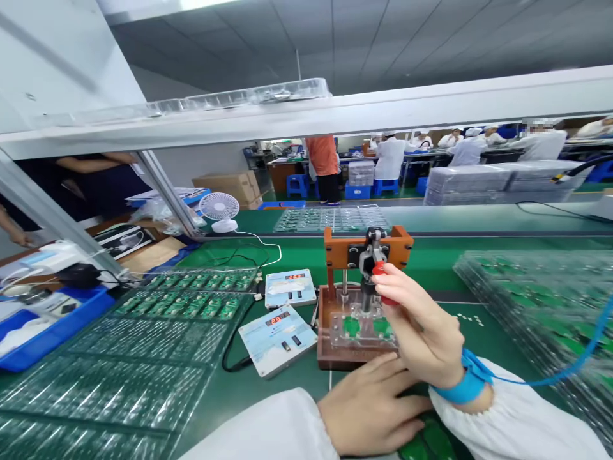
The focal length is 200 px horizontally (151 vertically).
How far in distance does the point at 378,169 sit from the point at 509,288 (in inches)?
133.27

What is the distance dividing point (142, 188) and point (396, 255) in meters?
1.859

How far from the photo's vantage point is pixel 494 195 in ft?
6.573

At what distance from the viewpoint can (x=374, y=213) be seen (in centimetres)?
99.0

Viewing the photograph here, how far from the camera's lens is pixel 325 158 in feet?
8.413

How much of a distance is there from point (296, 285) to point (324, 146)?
8.089 ft

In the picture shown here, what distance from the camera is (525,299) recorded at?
1.257ft

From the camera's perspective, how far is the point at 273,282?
510 mm

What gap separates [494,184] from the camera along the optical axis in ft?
6.279

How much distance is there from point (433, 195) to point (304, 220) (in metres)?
1.890

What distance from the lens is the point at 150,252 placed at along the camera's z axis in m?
0.821

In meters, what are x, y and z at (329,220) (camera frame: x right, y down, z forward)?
(0.108, -0.059, 0.938)

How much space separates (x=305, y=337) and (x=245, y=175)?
229.5cm

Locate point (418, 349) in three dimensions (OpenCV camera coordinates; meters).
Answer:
(0.099, 0.141, 0.176)

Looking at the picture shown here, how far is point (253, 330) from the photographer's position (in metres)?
0.393

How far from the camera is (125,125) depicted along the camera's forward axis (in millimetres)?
325

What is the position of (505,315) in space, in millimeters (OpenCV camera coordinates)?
(385, 221, 385)

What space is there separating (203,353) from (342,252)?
37.6 centimetres
